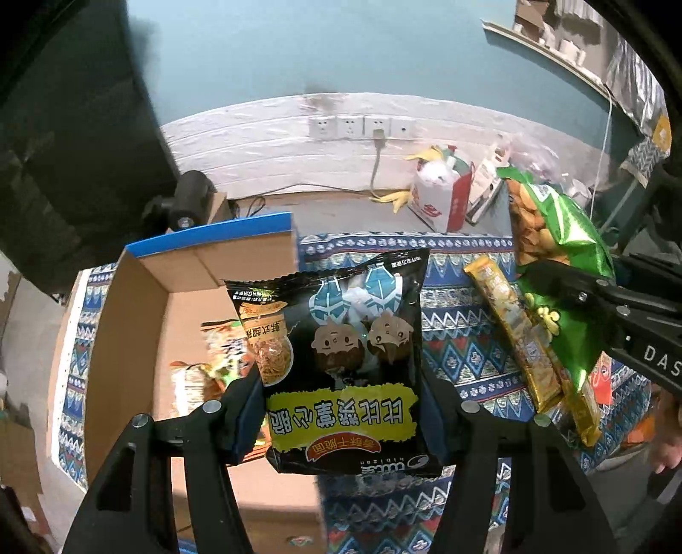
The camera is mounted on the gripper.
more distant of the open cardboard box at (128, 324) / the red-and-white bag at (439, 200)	the red-and-white bag
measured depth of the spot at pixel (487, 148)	73.4 centimeters
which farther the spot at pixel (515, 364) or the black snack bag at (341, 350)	the spot at pixel (515, 364)
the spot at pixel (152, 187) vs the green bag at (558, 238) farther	the spot at pixel (152, 187)
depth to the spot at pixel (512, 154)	65.3 centimeters
